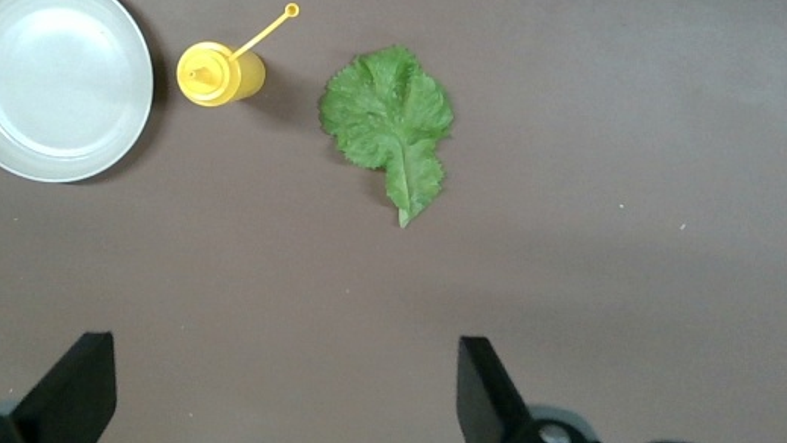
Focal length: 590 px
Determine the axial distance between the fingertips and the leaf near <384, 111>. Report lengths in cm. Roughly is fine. 39cm.
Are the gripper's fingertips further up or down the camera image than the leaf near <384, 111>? Down.
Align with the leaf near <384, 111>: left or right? Right.
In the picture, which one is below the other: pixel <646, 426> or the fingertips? Pixel <646, 426>.
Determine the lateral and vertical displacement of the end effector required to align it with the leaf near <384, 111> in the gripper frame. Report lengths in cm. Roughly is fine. Right by 7cm, up by 4cm.
